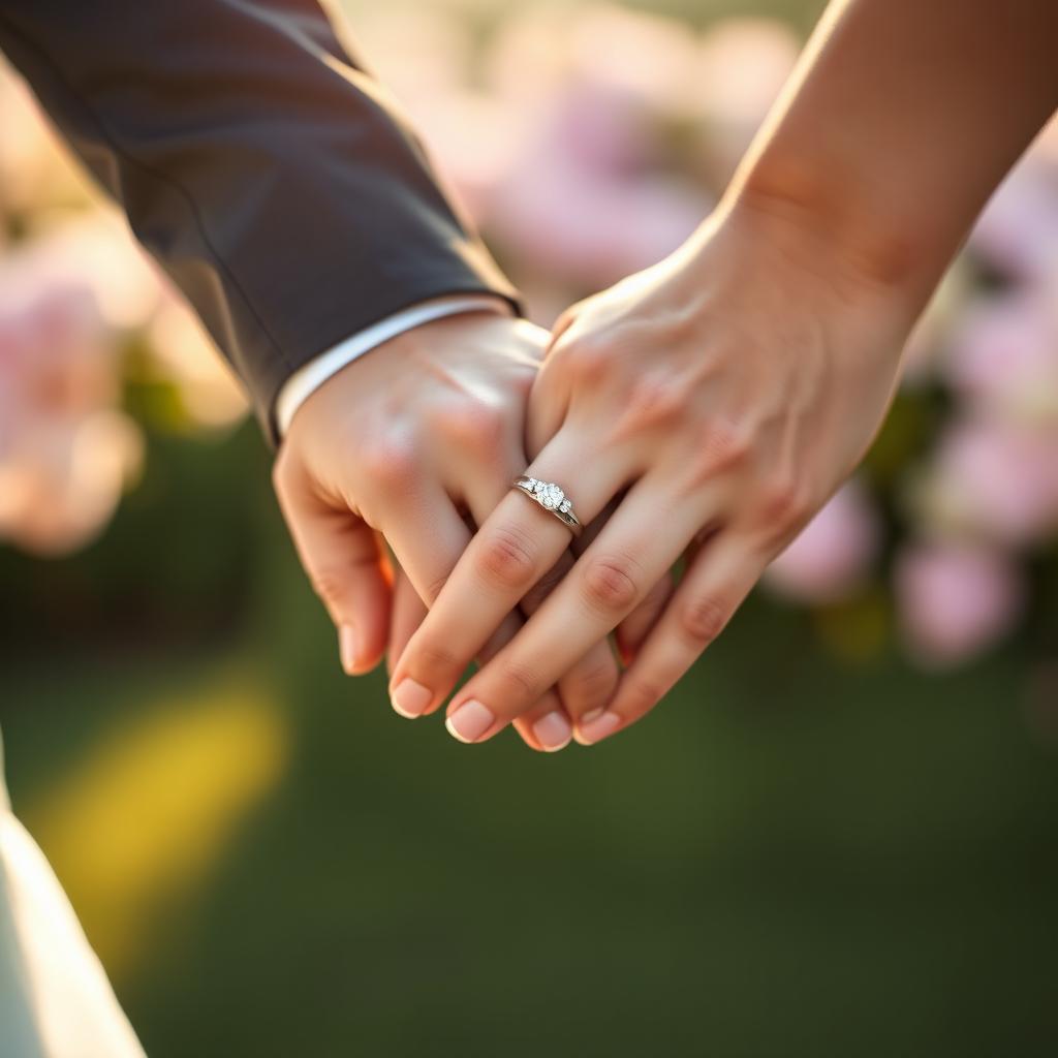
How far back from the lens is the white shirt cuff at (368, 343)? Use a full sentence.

The picture puts the white shirt cuff at (368, 343) at a depth of 51.6cm.

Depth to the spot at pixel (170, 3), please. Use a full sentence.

Relative to the camera, the spot at pixel (170, 3) sits at a depth of 52.7cm.

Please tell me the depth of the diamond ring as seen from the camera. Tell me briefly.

Measured from the camera, the diamond ring is 49.4cm away.

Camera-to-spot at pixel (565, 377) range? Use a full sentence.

In camera coordinates, the spot at pixel (565, 377) has a depth of 51.0cm.

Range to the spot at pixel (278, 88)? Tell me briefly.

The spot at pixel (278, 88) is at a depth of 53.3cm.

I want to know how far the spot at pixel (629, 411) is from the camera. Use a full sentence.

From where the picture was taken, the spot at pixel (629, 411) is about 50.0cm away.

